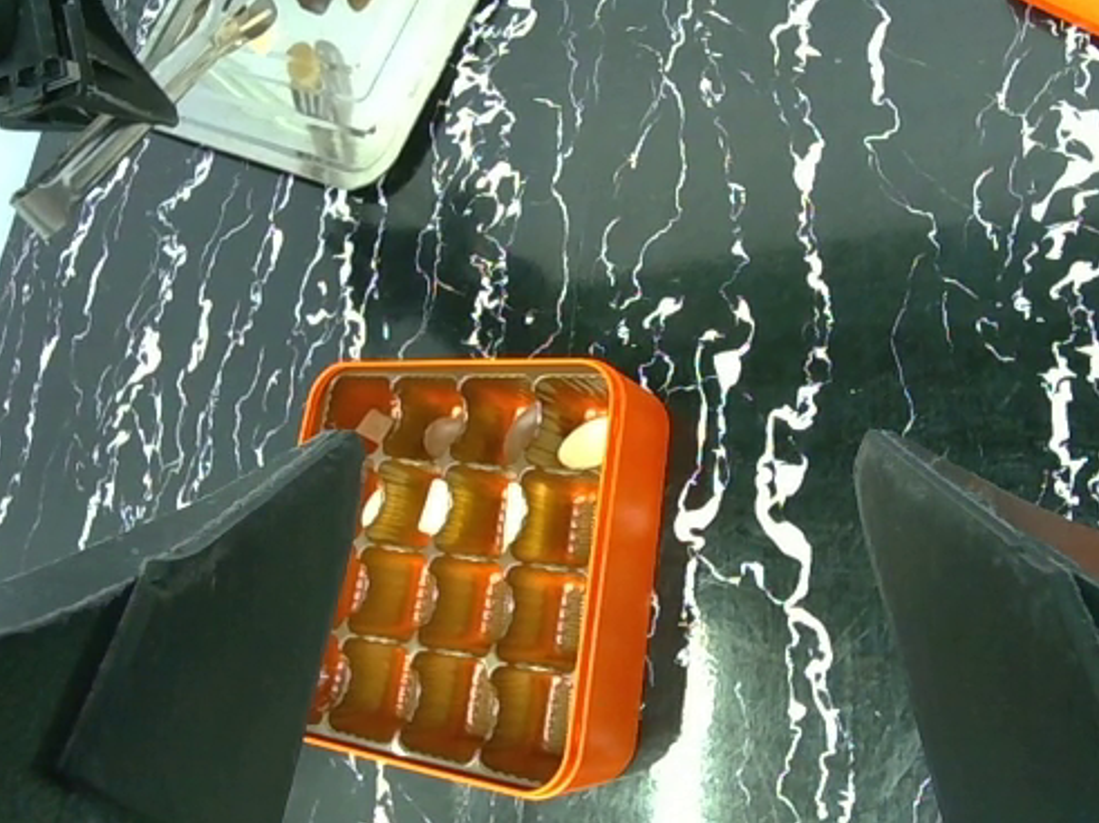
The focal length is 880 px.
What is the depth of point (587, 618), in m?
0.358
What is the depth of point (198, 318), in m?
0.617
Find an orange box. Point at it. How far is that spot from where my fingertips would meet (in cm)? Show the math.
Where the fingertips would meet: at (605, 455), depth ≈ 14.9 cm
Orange box: at (513, 701), depth ≈ 39.6 cm
Forward = object depth − fingertip depth = 39.6 − 14.9 = 24.7 cm
Right of the fingertips ≈ -4.5 cm
Down from the fingertips ≈ 14.4 cm
Distance = √(forward² + right² + down²) = √(24.7² + (-4.5)² + 14.4²) = 28.9 cm
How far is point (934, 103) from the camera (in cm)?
42.2
